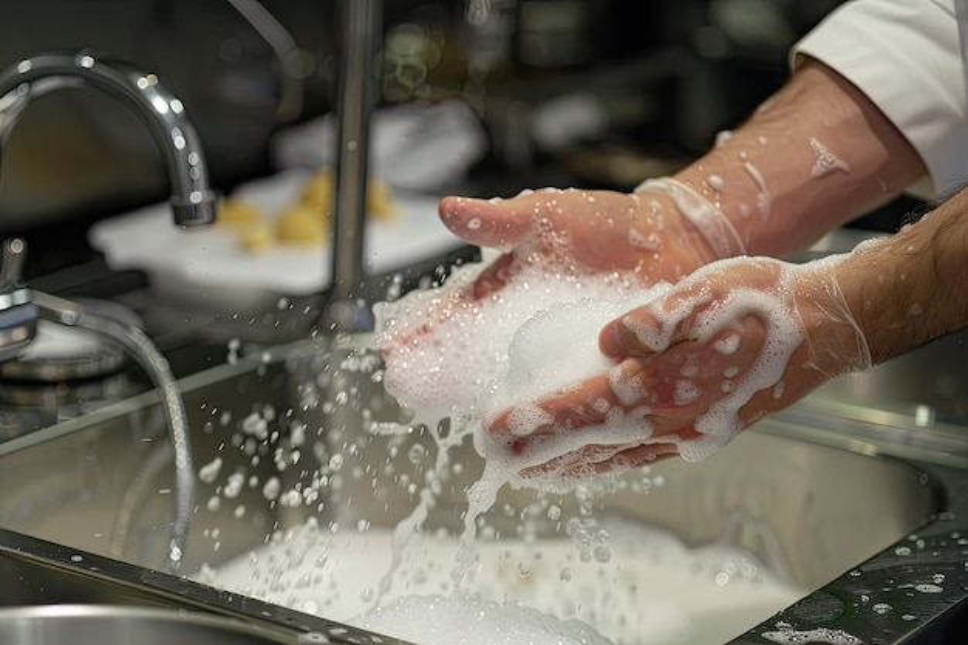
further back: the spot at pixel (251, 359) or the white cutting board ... white cutting board
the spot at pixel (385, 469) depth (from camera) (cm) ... 194
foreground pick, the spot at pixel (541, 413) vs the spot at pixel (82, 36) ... spot at pixel (541, 413)
